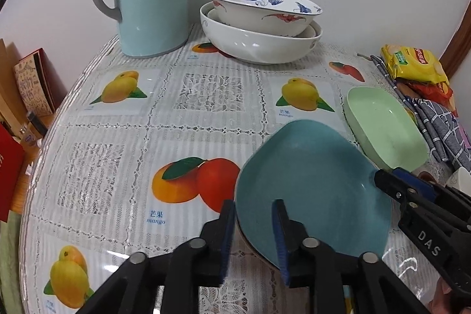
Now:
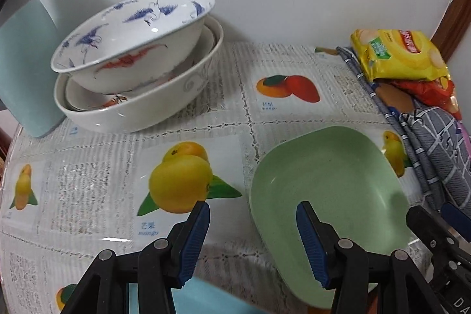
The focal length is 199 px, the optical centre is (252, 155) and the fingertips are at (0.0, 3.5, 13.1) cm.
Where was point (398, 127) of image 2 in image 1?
[411, 107]
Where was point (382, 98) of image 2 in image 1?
[401, 90]
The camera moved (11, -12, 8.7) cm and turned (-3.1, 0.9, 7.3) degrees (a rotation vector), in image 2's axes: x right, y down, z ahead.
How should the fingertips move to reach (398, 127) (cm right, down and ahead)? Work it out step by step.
Match in image 1: (411, 107)
Lens distortion: too large to triangulate
Estimated depth ~ 22.1 cm
Right of the camera ~ 20.3 cm
Down from the camera ~ -3.9 cm
From the fingertips = (right, down, depth) - fingertips = (20.3, -3.9, 22.1) - (0.0, 3.5, 13.1) = (20.3, -7.4, 9.0) cm
Between the fingers? no
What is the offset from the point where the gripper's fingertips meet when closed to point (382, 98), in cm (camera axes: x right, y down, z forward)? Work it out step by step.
Match in image 1: (401, 90)
Lens distortion: too large to triangulate
Estimated depth ~ 24.9 cm
Right of the camera ~ 19.8 cm
Down from the camera ~ -8.7 cm
From the fingertips = (right, down, depth) - fingertips = (19.8, -8.7, 24.9) - (0.0, 3.5, 13.1) = (19.8, -12.2, 11.8) cm
Between the fingers? no
